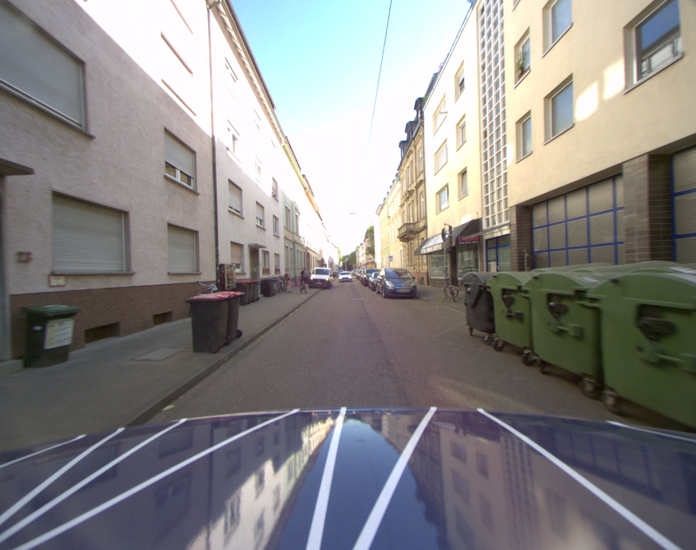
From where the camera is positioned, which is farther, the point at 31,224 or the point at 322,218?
the point at 322,218

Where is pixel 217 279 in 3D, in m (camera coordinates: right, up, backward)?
(-5.02, -0.17, -10.09)

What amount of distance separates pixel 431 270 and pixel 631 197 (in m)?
14.3

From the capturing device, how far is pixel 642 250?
19.3 feet

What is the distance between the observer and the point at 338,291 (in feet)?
70.2

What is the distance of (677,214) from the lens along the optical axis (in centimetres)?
562

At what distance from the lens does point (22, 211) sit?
13.4ft

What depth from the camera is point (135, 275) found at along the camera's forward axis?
6315 mm

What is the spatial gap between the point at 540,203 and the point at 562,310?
26.2 ft

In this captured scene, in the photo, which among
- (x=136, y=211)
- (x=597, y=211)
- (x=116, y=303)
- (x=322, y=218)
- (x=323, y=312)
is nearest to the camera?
(x=116, y=303)

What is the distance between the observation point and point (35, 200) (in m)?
4.28

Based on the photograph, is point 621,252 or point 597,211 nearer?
point 621,252

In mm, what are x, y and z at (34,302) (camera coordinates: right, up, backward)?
(-5088, -442, -4231)

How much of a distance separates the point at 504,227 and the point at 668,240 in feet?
15.8

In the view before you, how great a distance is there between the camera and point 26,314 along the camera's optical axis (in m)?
4.12

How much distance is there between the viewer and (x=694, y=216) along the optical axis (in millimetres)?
5360

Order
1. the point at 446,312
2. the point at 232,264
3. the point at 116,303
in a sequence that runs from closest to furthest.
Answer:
the point at 116,303
the point at 446,312
the point at 232,264

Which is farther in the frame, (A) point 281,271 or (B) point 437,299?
(A) point 281,271

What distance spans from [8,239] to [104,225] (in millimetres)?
1885

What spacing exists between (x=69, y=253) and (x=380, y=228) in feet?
160

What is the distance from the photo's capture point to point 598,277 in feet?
14.2

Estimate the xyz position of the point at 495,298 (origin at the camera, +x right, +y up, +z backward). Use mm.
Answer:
(2537, -409, -4629)

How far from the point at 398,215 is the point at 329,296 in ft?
63.1
